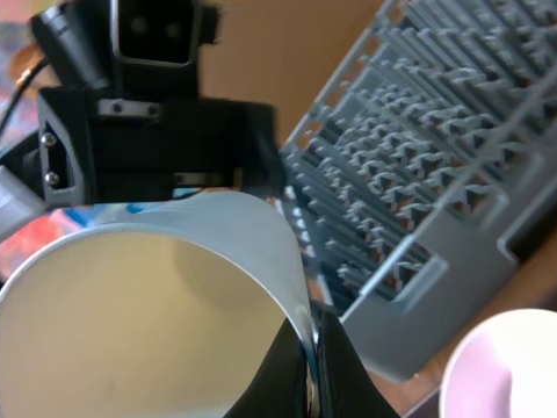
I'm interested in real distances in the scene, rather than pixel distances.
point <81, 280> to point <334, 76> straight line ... 65.0 centimetres
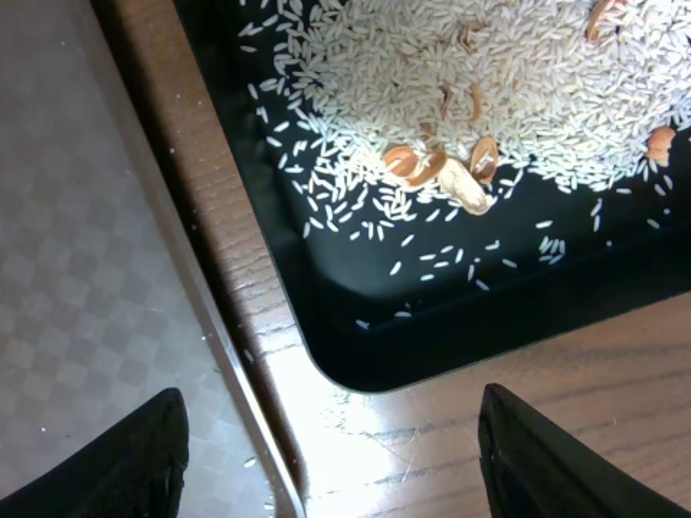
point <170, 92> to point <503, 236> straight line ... 15.2 centimetres
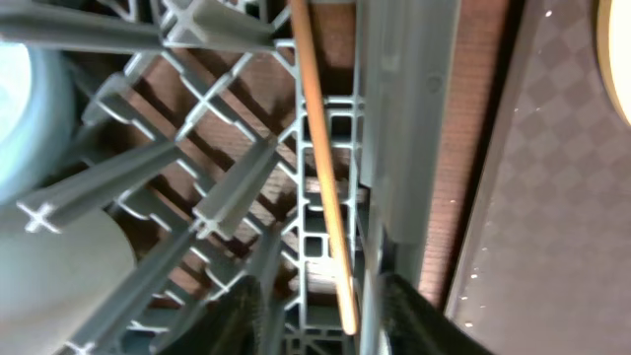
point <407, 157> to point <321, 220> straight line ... 11.4 centimetres
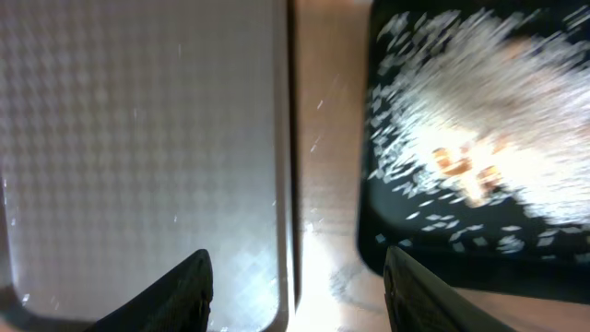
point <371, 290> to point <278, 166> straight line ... 12.1 centimetres
